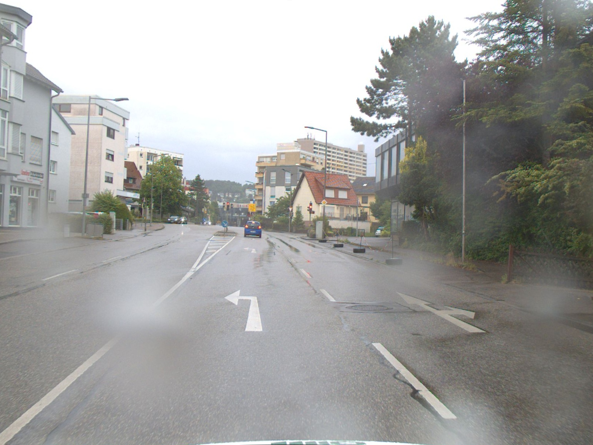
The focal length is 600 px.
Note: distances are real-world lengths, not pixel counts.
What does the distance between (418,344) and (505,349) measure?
3.34ft

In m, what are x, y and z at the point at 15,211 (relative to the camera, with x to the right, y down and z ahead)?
(-17.92, -0.65, 37.83)

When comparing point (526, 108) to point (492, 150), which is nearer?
point (526, 108)

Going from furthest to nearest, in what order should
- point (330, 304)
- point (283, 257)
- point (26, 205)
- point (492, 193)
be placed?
point (26, 205), point (283, 257), point (492, 193), point (330, 304)

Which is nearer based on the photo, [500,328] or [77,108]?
[500,328]

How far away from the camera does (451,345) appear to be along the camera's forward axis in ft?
24.5

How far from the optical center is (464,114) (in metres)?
19.9

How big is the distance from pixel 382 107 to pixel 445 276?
19.2 metres

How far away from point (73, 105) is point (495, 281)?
235ft

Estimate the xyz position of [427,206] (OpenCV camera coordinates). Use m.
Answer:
(7.25, -0.83, 33.12)

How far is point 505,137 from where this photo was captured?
20.0 m

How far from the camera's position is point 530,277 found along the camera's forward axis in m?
15.5

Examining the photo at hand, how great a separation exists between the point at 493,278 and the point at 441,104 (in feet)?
27.0

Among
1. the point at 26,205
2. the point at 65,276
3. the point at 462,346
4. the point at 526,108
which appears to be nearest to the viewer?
the point at 462,346

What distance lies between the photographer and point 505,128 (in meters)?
20.1

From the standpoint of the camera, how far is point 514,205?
20.6 m

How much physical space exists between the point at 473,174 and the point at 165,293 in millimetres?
14710

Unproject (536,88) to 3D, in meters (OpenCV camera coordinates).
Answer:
(8.35, -4.45, 20.89)

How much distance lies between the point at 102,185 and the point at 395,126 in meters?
49.1

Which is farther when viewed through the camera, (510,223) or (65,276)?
(510,223)

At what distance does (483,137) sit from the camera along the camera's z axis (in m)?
21.3

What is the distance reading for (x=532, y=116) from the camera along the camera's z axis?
1838 centimetres

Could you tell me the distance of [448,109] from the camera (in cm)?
2240
